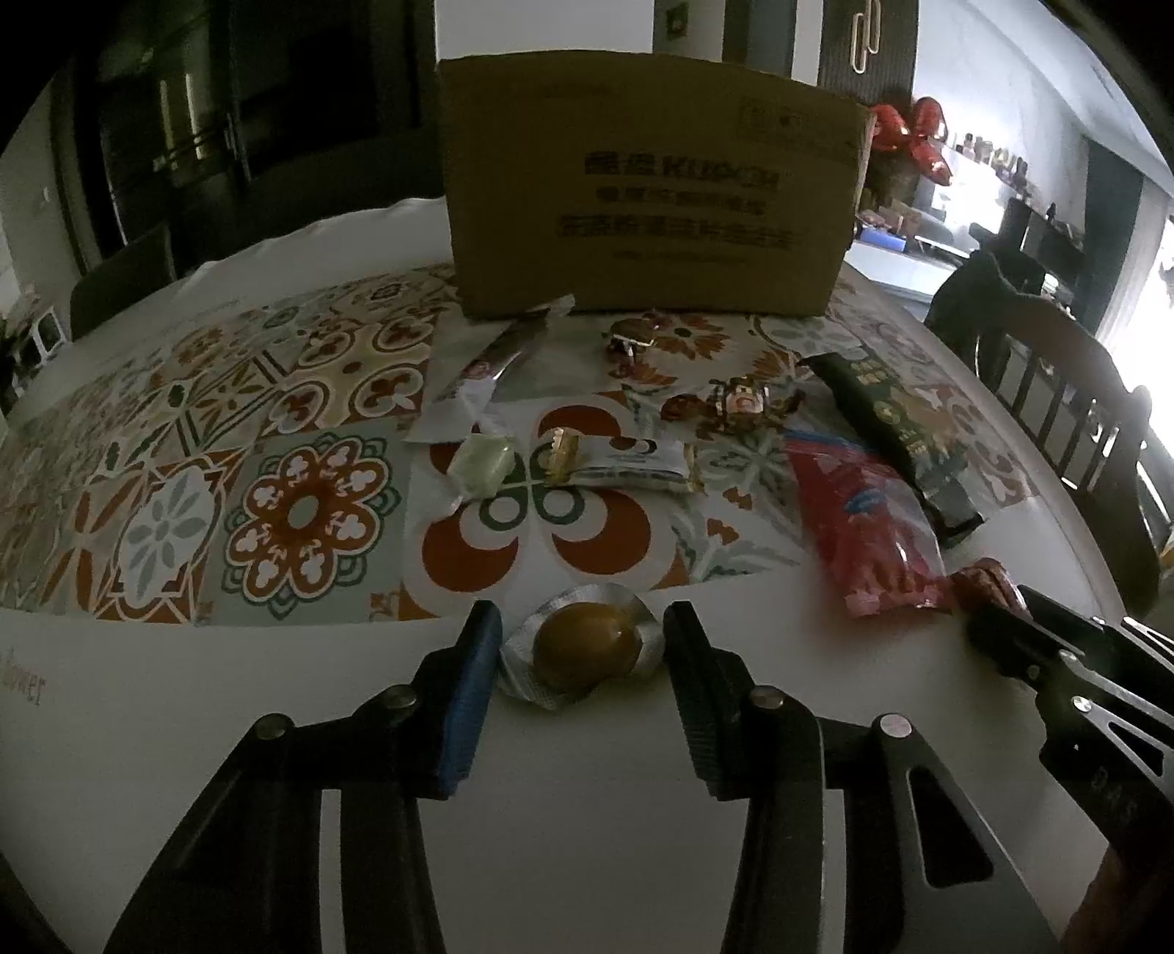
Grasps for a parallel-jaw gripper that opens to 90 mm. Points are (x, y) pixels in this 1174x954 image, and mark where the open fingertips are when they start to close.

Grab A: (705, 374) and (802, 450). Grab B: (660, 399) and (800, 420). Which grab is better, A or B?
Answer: B

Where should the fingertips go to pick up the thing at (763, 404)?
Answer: [[688, 446], [779, 394]]

